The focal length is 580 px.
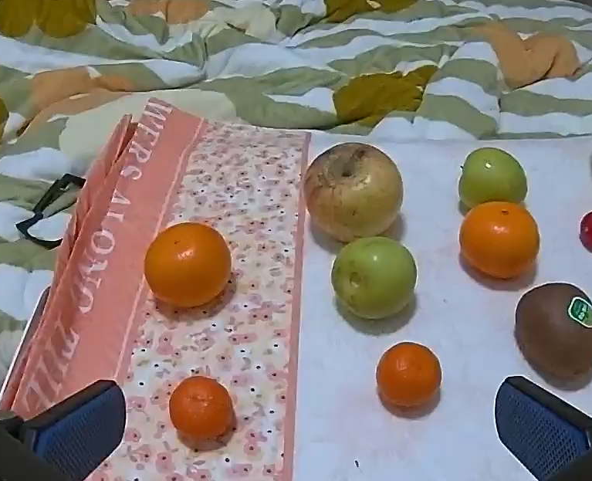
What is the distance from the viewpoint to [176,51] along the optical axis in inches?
41.56

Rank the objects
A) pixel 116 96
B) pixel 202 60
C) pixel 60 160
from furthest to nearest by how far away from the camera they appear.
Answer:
pixel 202 60 > pixel 116 96 > pixel 60 160

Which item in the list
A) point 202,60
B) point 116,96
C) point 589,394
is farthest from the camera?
point 202,60

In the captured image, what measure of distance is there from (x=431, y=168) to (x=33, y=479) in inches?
17.94

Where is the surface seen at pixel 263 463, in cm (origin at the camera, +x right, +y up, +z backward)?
(-1.8, -12.3, -30.4)

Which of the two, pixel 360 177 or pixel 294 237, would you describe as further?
pixel 294 237

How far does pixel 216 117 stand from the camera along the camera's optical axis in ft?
2.913

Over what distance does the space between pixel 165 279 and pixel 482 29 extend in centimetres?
91.8

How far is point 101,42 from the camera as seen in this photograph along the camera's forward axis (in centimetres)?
103.7

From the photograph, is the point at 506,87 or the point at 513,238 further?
the point at 506,87

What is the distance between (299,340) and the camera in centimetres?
36.6

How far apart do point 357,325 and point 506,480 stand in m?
0.139

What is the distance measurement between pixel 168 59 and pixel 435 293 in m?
0.838

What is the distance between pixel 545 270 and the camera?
0.396 metres

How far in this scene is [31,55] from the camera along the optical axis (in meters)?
1.029

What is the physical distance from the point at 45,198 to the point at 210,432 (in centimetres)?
61.6

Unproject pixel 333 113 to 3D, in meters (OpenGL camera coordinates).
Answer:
(0.059, 0.200, -0.894)

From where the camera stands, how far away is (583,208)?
442 mm

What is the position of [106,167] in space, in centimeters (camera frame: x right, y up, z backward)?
(-16.7, 6.5, -48.7)

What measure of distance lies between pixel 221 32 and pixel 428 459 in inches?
36.87

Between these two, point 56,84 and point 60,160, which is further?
point 56,84

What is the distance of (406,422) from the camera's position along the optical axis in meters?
0.316

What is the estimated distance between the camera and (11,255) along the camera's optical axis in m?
0.714
